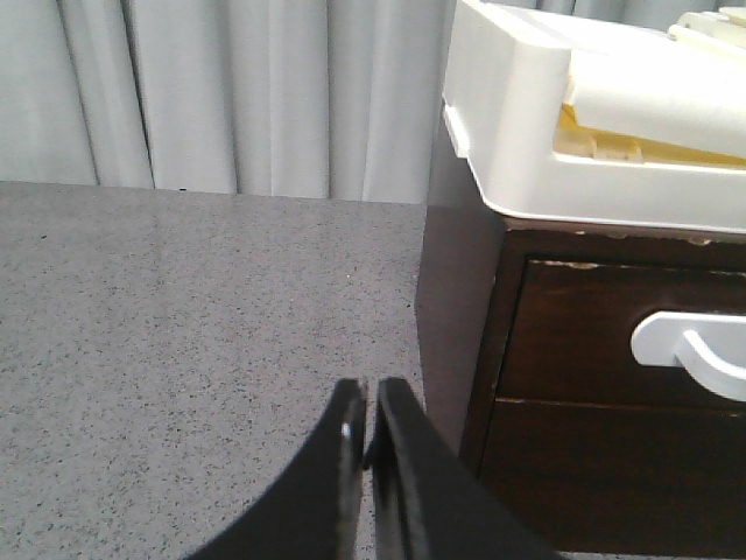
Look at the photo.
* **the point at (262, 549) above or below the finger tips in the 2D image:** below
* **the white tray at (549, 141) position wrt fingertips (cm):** 8 to the right, 3 up, 15 forward
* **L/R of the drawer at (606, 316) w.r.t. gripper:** right
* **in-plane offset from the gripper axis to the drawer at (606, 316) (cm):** 11 to the right, 5 down
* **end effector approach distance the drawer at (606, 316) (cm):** 14
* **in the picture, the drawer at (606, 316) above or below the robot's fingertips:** above
